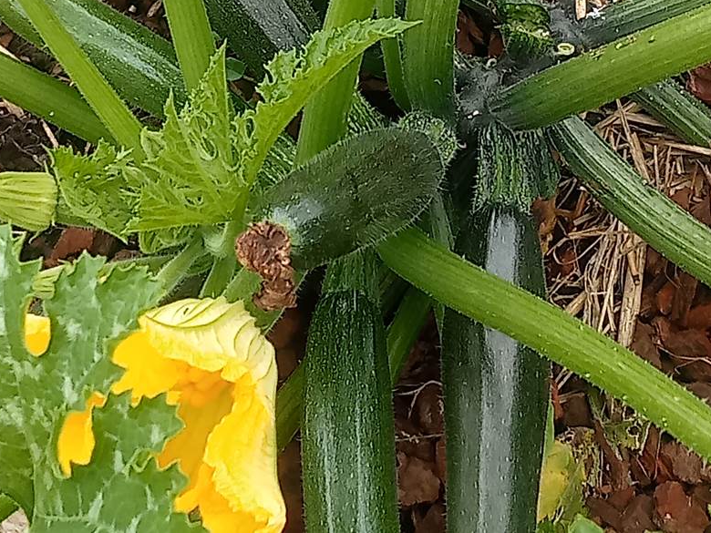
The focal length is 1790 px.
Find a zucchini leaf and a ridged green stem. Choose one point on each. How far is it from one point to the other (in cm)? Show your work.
Zucchini leaf: at (204, 146), depth: about 71.7 cm
Ridged green stem: at (64, 47), depth: about 78.0 cm
Offset in the image plane: about 8.0 cm
Depth offset = 78.0 - 71.7 = 6.3 cm
Total distance = sqrt(offset in the image plane^2 + depth offset^2) = sqrt(8.0^2 + 6.3^2) = 10.2 cm
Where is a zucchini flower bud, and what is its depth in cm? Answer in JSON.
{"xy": [10, 196], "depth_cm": 83.1}
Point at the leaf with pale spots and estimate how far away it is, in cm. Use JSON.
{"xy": [2, 357], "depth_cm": 69.3}
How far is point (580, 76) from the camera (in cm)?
84.3
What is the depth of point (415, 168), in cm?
84.1
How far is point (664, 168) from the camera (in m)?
1.050
